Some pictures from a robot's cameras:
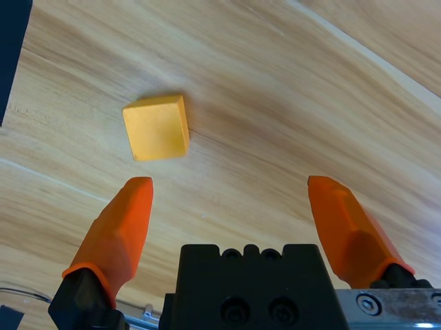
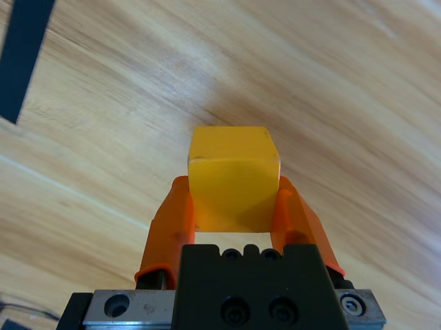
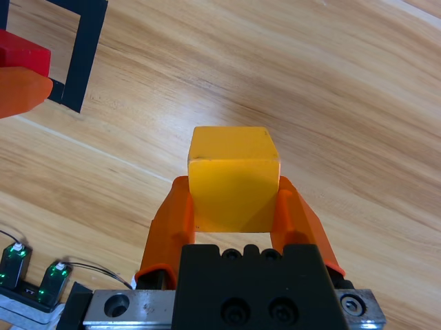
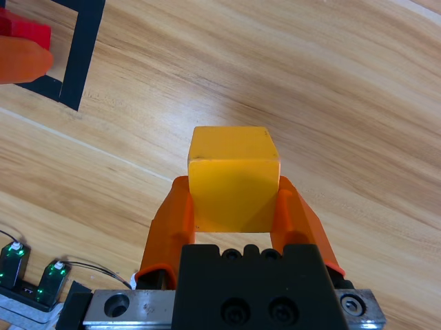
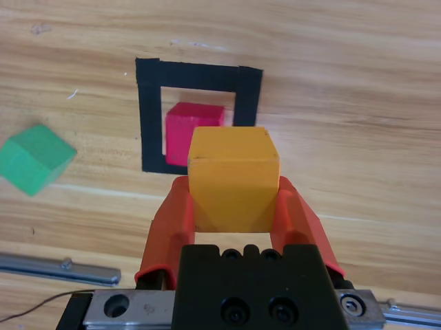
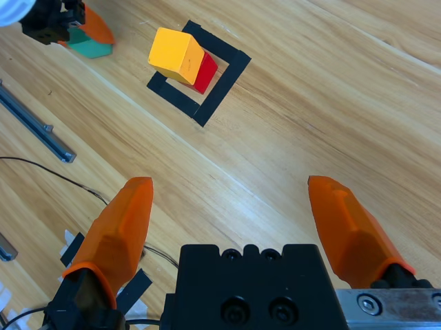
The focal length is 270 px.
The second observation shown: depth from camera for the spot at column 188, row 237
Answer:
Approximately 10 centimeters
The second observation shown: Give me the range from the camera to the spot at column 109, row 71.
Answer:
Approximately 16 centimeters
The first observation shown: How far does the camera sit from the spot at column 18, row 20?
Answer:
Approximately 19 centimeters
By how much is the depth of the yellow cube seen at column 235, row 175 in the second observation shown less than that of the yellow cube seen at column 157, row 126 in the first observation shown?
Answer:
6 centimeters
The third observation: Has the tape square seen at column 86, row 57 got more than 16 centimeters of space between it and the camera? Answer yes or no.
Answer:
Yes
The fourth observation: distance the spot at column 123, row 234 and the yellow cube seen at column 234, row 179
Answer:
Approximately 22 centimeters
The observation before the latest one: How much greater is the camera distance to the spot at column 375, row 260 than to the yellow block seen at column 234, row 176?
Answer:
Approximately 17 centimeters
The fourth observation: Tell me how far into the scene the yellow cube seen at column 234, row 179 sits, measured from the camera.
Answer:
Approximately 12 centimeters
